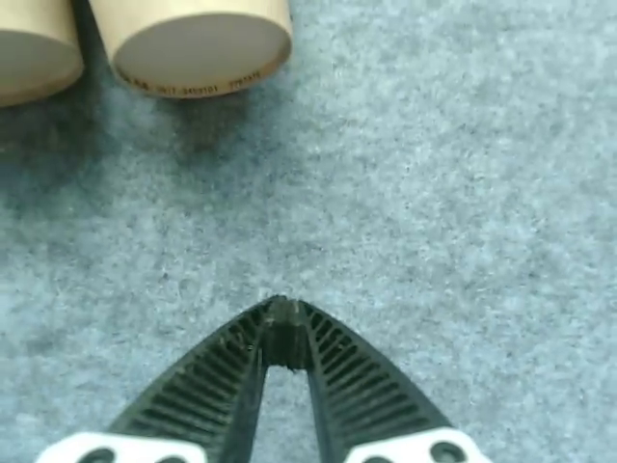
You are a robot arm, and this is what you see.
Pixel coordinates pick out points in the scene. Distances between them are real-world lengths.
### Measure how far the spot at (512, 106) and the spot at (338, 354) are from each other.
11.2cm

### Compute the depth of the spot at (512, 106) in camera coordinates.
15.7cm

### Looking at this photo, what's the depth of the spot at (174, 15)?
10.2cm

